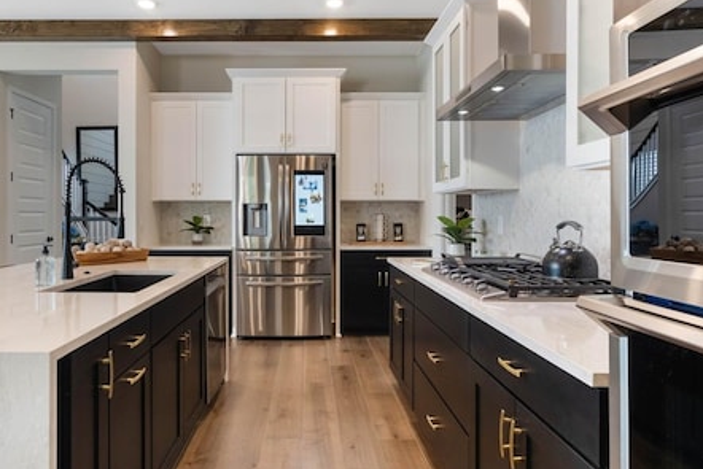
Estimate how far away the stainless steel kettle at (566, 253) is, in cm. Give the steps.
Edge pixels: (570, 220), (571, 279)
Actual size ~ 22.8 cm
Size in pixels = sqrt((571 - 570)**2 + (279 - 220)**2) = 59 px
Focal length ~ 480 px
Distance = focal length * actual size / size in pixels = 480 * 22.8 / 59 = 185.5 cm
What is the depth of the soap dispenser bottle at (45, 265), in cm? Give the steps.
Edge pixels: (47, 237), (50, 286)
Actual size ~ 20.8 cm
Size in pixels = sqrt((50 - 47)**2 + (286 - 237)**2) = 49 px
Distance = focal length * actual size / size in pixels = 480 * 20.8 / 49 = 203.8 cm
